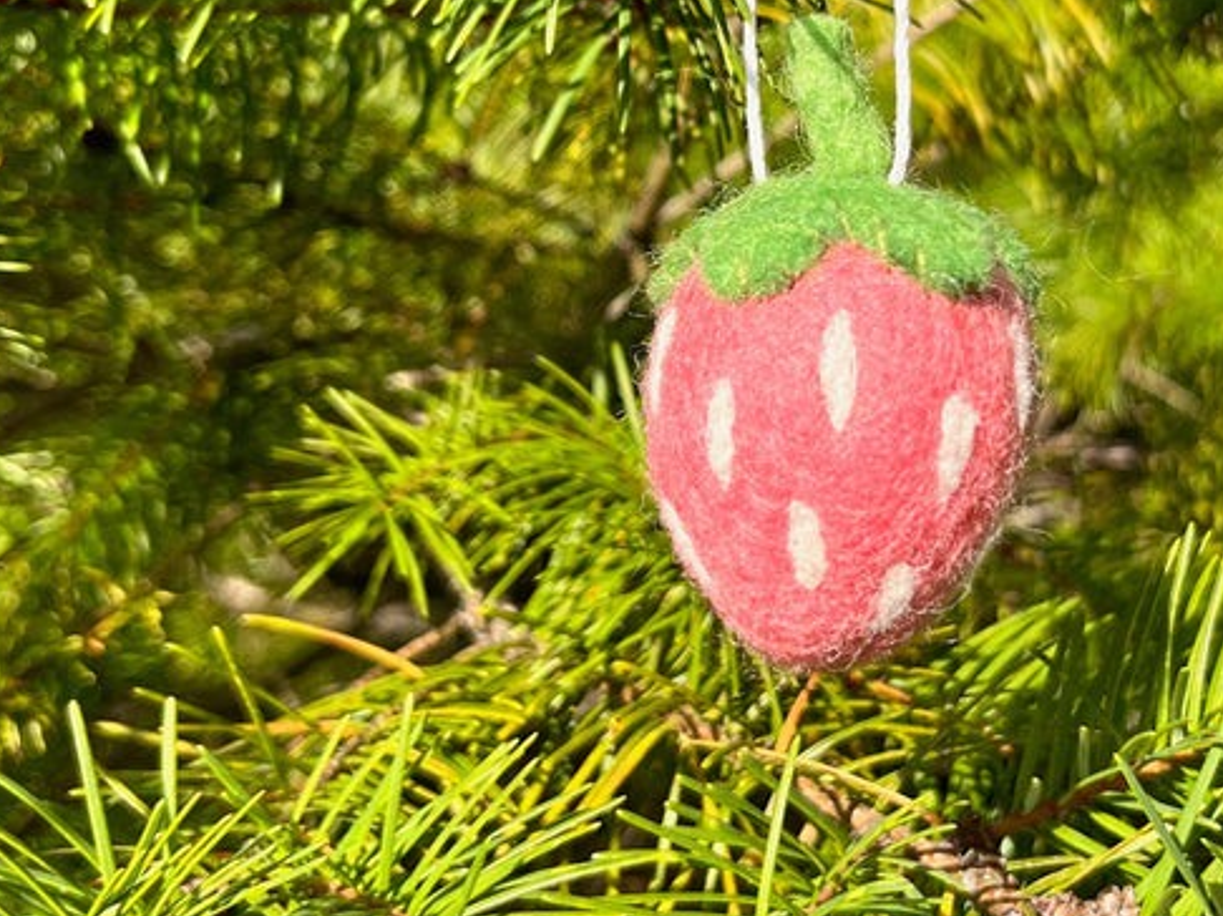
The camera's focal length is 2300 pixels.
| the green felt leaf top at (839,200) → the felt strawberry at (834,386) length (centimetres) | 2.0 |
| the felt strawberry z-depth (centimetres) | 22.9 |
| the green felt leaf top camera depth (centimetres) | 23.6 |
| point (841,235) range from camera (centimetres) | 23.4 |
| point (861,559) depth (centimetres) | 23.3 |
